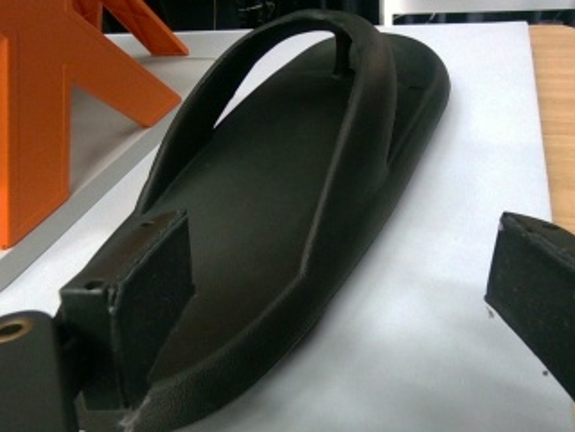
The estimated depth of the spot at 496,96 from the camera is 0.243 m.
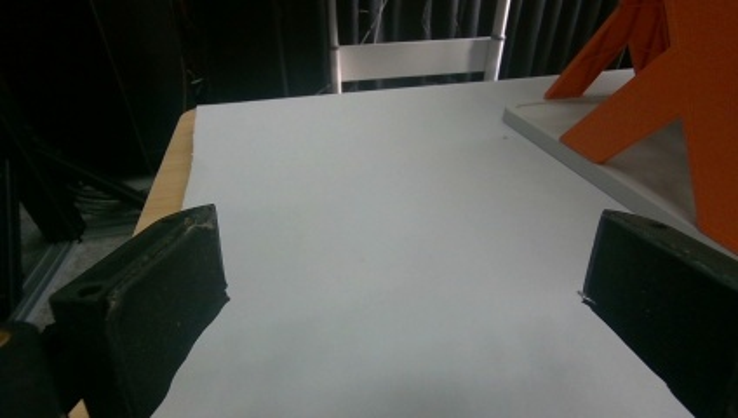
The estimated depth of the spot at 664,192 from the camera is 0.218 m.
